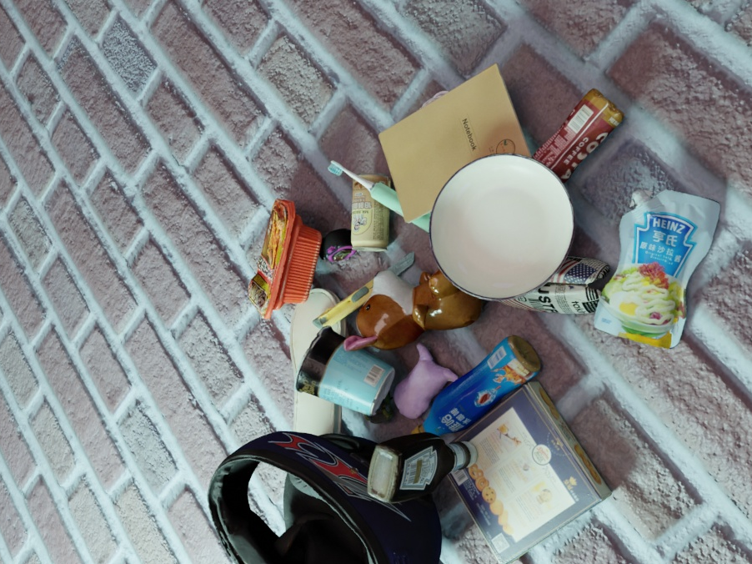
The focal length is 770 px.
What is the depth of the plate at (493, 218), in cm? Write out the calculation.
Opposite edges: (501, 154), (501, 300)
Actual size across the line of sight: about 19.1 cm
Apparent size = 300 - 154 = 146 px
Depth = focal length * actual size / apparent size = 770 * 19.1 / 146 = 100.7 cm
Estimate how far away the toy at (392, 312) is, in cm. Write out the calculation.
Opposite edges: (358, 310), (482, 310)
Actual size across the line of sight: about 17.8 cm
Apparent size = 482 - 358 = 124 px
Depth = focal length * actual size / apparent size = 770 * 17.8 / 124 = 110.5 cm
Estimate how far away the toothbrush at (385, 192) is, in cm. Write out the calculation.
Opposite edges: (331, 161), (430, 223)
Actual size across the line of sight: about 17.3 cm
Apparent size = sqrt((430 - 331)^2 + (223 - 161)^2) = 117 px
Depth = focal length * actual size / apparent size = 770 * 17.3 / 117 = 113.9 cm
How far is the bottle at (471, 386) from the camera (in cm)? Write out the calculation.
Opposite edges: (415, 432), (527, 341)
Actual size across the line of sight: about 20.3 cm
Apparent size = sqrt((527 - 415)^2 + (432 - 341)^2) = 144 px
Depth = focal length * actual size / apparent size = 770 * 20.3 / 144 = 108.5 cm
